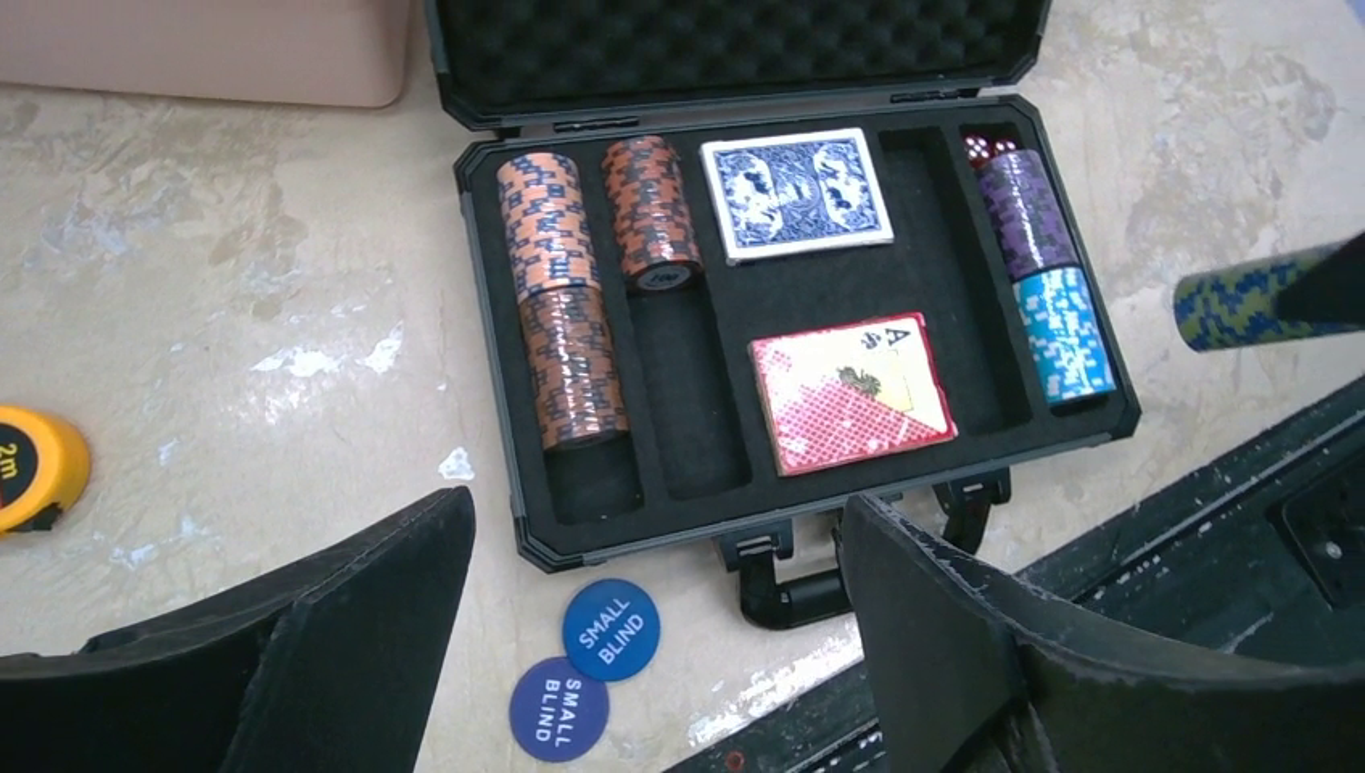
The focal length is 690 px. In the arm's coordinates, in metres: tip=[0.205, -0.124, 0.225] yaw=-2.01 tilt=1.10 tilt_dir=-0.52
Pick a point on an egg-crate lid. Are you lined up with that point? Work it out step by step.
Egg-crate lid: pixel (543, 60)
Where the gripper would land if lowered straight down: (609, 540)
Offset right in the picture ~ -0.041 m
Offset up in the picture ~ 0.231 m
Picture right, in the arm's axes = (cos(yaw), sin(yaw)) = (cos(-2.01), sin(-2.01)) = (-0.425, -0.905)
Picture up, in the arm's axes = (-sin(yaw), cos(yaw)) = (0.905, -0.425)
Move = offset right * picture right + offset up * picture up = -0.041 * (-0.425, -0.905) + 0.231 * (0.905, -0.425) = (0.226, -0.061) m
Target = tip + move = (0.205, -0.124) + (0.226, -0.061) = (0.431, -0.185) m
Distance to move = sqrt(0.226**2 + (-0.061)**2) = 0.234 m
Lined up (within 0.02 m)? 0.234 >= 0.02, so no
